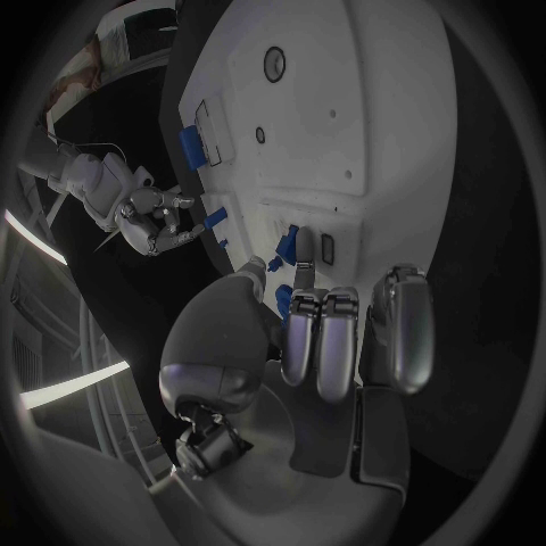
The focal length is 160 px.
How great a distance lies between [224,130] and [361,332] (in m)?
0.24

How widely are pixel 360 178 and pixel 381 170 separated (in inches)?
0.59

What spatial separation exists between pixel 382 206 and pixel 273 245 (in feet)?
0.42

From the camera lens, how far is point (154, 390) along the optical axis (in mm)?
971

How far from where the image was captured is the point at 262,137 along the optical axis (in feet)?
0.38

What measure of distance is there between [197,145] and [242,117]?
0.14 meters

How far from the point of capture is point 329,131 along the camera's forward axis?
76mm

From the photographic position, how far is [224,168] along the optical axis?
206 mm

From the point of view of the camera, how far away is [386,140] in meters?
0.06

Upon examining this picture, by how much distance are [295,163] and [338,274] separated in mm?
82

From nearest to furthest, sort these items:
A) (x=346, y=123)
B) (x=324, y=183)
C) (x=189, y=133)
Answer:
(x=346, y=123) < (x=324, y=183) < (x=189, y=133)

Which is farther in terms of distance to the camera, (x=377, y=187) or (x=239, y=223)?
(x=239, y=223)

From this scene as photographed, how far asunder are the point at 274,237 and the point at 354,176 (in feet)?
0.36

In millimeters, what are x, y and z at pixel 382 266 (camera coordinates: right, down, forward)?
(81, -5, 102)

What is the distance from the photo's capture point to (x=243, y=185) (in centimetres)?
19.1

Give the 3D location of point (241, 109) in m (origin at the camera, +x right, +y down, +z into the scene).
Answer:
(-0.033, -0.127, 0.115)

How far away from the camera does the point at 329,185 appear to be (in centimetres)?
9.7

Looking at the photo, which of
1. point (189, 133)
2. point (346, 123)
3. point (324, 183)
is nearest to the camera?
point (346, 123)

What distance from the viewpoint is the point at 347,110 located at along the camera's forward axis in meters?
0.06

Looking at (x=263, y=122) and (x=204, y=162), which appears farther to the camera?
(x=204, y=162)

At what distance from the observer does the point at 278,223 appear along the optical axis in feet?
0.53

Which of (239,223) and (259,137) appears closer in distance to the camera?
(259,137)

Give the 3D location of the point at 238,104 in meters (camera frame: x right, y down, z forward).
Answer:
(-0.037, -0.133, 0.114)
